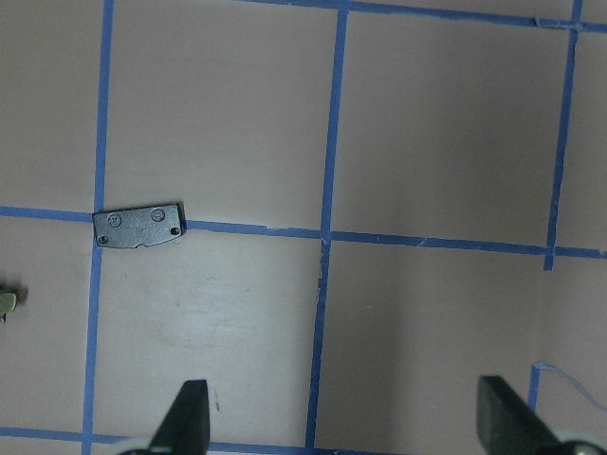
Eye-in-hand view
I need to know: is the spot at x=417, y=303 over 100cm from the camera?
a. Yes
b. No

b

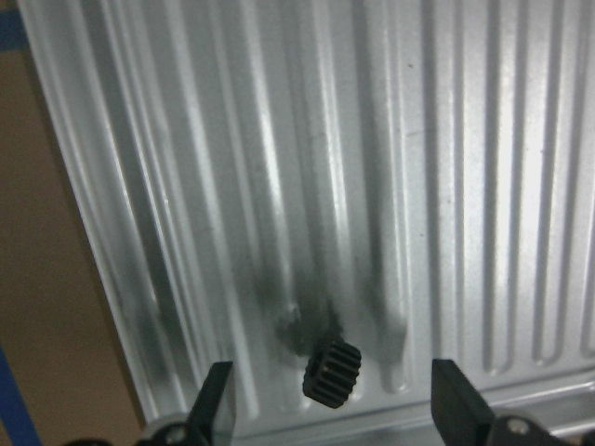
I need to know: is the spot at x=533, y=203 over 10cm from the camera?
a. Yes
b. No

a

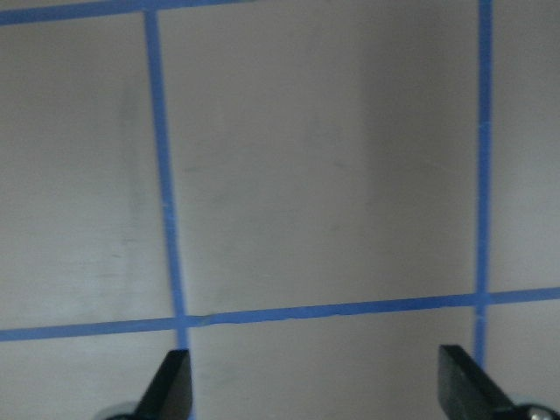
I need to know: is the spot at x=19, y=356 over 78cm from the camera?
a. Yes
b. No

b

